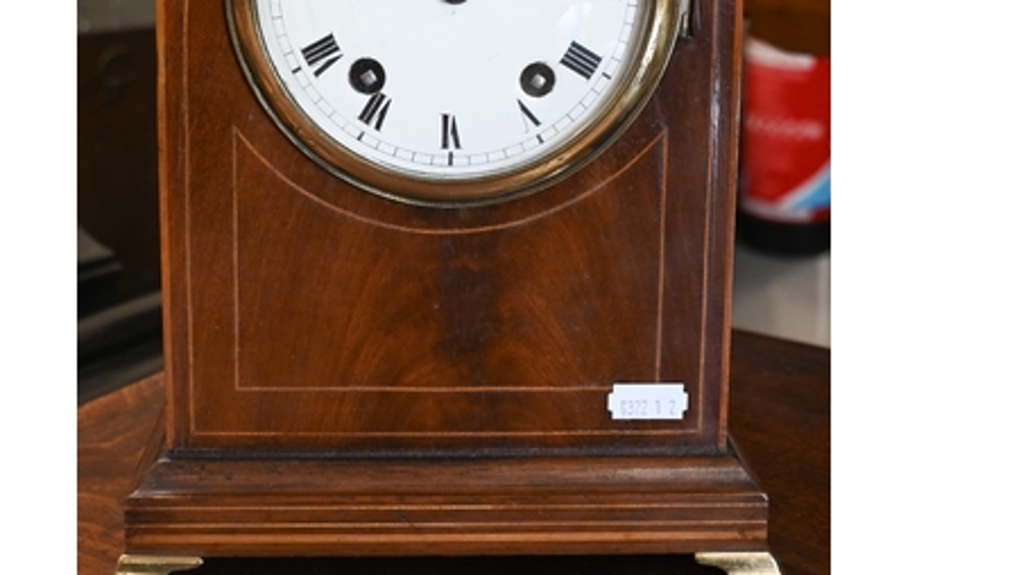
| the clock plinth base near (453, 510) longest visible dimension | 0.20 m. |
